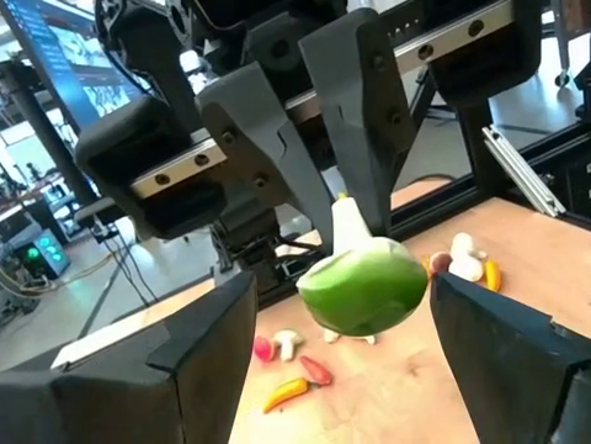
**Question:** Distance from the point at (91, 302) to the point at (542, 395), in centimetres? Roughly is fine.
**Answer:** Somewhere around 365 centimetres.

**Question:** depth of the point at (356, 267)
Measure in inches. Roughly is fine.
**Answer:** The depth is 4 inches.

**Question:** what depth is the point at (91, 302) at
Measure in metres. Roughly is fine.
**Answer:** It's 3.25 metres away.

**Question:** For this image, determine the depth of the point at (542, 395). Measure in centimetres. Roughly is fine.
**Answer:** Its depth is about 6 centimetres.

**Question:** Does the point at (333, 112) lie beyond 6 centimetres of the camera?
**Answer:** yes

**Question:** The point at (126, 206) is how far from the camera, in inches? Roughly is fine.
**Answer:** 7 inches.

